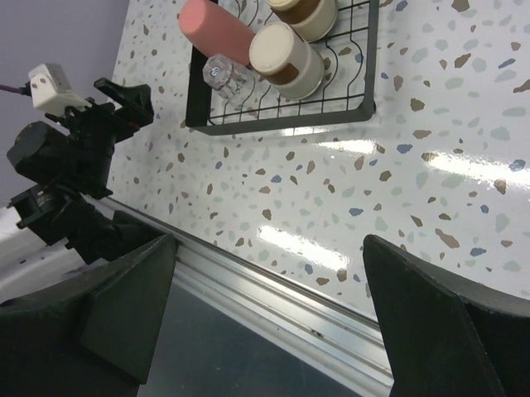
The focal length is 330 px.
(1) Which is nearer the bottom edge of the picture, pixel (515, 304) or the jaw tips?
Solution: Pixel (515, 304)
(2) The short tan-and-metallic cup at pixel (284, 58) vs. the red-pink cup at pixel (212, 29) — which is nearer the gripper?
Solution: The short tan-and-metallic cup
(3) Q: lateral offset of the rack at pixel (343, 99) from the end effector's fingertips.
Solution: 0.103 m to the right
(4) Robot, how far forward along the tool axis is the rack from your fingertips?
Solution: 0.327 m
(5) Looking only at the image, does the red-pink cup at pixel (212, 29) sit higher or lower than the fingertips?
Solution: Higher
